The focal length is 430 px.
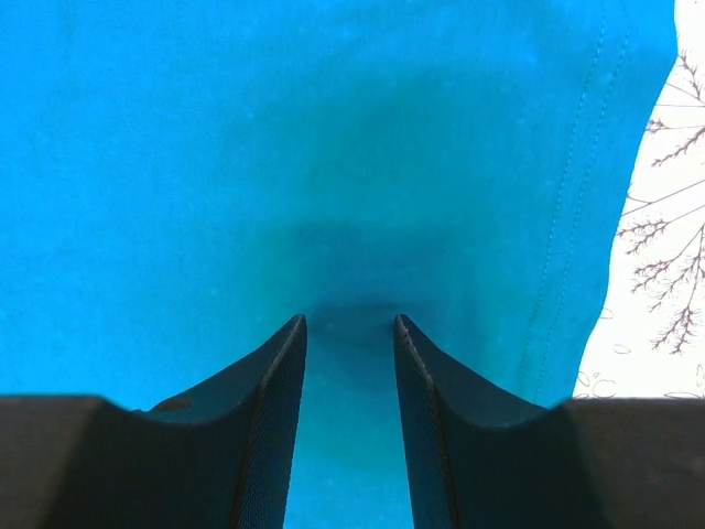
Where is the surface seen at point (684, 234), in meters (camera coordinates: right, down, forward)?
(0.103, -0.011, 0.133)

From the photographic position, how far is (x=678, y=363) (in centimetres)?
14.5

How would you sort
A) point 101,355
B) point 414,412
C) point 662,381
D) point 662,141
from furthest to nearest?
point 101,355 → point 662,381 → point 662,141 → point 414,412

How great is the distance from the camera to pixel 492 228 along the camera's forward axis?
5.49 inches

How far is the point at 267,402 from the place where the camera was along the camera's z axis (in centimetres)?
8.3

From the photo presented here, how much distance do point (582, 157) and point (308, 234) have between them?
0.293 feet

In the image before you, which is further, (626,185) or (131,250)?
(131,250)

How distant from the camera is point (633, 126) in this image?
12.6 cm

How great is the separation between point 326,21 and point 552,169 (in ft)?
0.268

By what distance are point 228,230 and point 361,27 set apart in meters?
0.078

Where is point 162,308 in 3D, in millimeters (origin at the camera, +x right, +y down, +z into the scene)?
(-72, 15, 163)

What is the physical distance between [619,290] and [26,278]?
0.706 feet

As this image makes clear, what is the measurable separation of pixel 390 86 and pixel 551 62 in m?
0.047

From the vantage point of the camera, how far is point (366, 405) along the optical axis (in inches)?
6.49

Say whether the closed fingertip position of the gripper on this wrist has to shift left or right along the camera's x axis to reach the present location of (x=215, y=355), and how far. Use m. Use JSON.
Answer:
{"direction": "left", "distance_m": 0.052}

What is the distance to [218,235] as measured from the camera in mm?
152

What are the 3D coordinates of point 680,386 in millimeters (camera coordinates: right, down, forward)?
(113, 40, 147)

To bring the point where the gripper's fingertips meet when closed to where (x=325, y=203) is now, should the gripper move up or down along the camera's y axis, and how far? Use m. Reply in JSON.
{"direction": "up", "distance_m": 0.041}

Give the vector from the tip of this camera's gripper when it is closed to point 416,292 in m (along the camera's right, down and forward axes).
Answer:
(0.023, -0.011, 0.000)

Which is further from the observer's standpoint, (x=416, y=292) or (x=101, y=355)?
(x=101, y=355)

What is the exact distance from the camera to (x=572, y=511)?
0.034 meters

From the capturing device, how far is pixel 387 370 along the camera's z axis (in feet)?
0.524

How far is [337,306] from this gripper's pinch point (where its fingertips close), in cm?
0.9

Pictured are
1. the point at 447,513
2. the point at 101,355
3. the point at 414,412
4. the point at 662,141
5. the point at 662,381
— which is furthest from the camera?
the point at 101,355

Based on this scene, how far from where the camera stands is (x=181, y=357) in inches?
6.64

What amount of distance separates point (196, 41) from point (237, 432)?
0.122m
